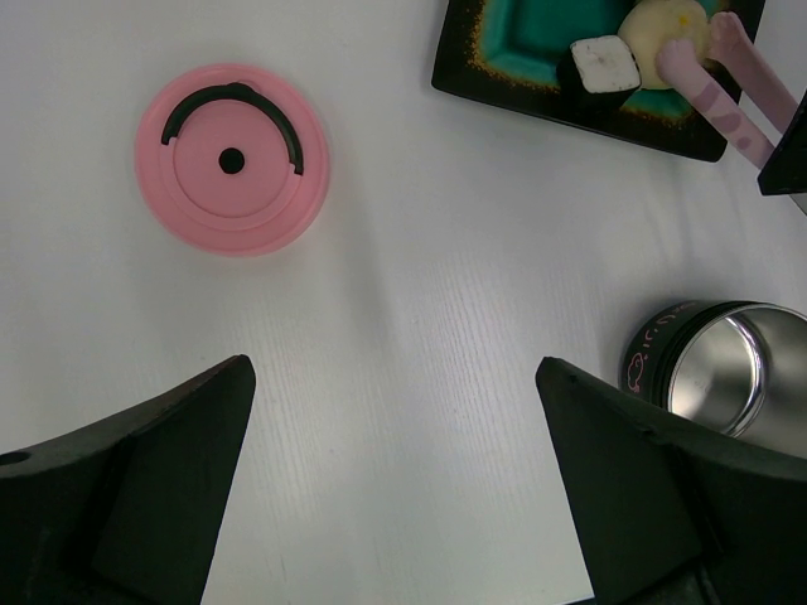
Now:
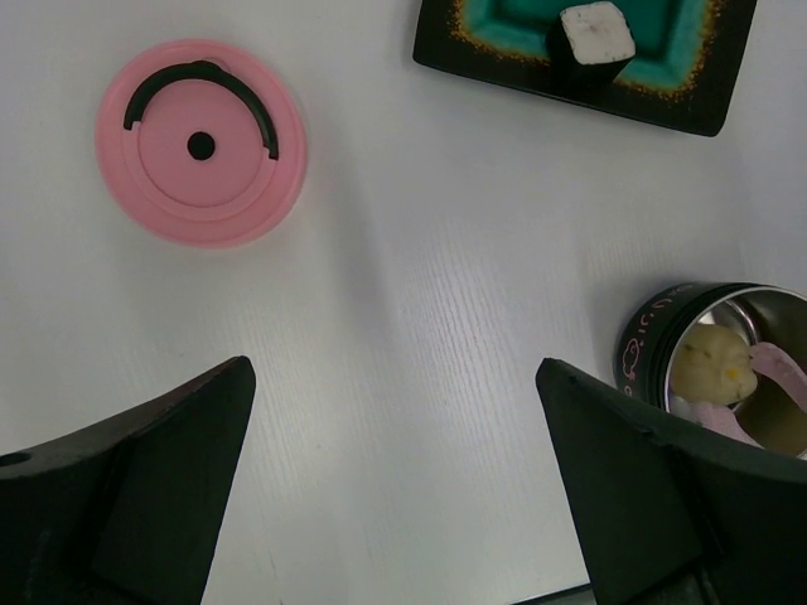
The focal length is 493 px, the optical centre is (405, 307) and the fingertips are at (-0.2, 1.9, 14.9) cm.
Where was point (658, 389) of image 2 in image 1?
[662, 401]
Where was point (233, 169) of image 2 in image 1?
[261, 183]
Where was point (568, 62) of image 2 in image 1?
[577, 90]
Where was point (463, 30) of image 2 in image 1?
[479, 59]
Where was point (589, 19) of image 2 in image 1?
[597, 51]
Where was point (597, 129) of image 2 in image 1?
[604, 153]
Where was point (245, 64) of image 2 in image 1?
[275, 87]
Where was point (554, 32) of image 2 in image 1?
[564, 63]
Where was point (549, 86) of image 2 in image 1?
[559, 112]
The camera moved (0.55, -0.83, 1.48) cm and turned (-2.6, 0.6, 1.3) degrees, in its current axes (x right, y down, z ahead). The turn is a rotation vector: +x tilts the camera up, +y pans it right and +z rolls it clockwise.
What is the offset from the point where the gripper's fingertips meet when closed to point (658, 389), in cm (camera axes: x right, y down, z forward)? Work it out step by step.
Same point in image 1: (662, 401)
Lens distortion: small
Without the rotation = (662, 401) rotated by (2.6, -0.6, -1.3) degrees = (655, 372)
Disparity in y = 372 - 389 = -17 px
Pixels from centre = 372 - 307 = 65 px
Depth = (focal length · move down - pixels from centre · move ahead) / disparity = (493 · (-0.83) - 65 · 1.48) / (-17) = (-409.19 - 96.2) / (-17) = -505.39 / (-17) = 29.7 cm
Right of the camera ≈ 15.4 cm
Down from the camera ≈ 5.0 cm
Offset = (right, down, depth) - fingertips = (15.4, 5.0, 29.7) - (-0.2, 1.9, 14.9) = (15.6, 3.1, 14.8) cm
Is that point where the fingertips would close? no
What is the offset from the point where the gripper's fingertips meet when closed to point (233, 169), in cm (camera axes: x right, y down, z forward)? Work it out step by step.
Same point in image 1: (261, 183)
Lens distortion: small
Without the rotation = (261, 183) rotated by (2.6, -0.6, -1.3) degrees = (250, 162)
Disparity in x = 250 - 233 = 17 px
Pixels from centre = 250 - 405 = -155 px
Depth = (focal length · move right - pixels from centre · move ahead) / disparity = (493 · 0.55 - (-155) · 1.48) / 17 = (271.15 - (-229.4)) / 17 = 500.55 / 17 = 29.4 cm
Right of the camera = (x - centre x) · depth / focal length = (233 - 405) · 29.4 / 493 = -10.3 cm
Down from the camera = (y - centre y) · depth / focal length = (169 - 307) · 29.4 / 493 = -8.2 cm
Offset = (right, down, depth) - fingertips = (-10.3, -8.2, 29.4) - (-0.2, 1.9, 14.9) = (-10.1, -10.1, 14.5) cm
Is that point where the fingertips would close? no
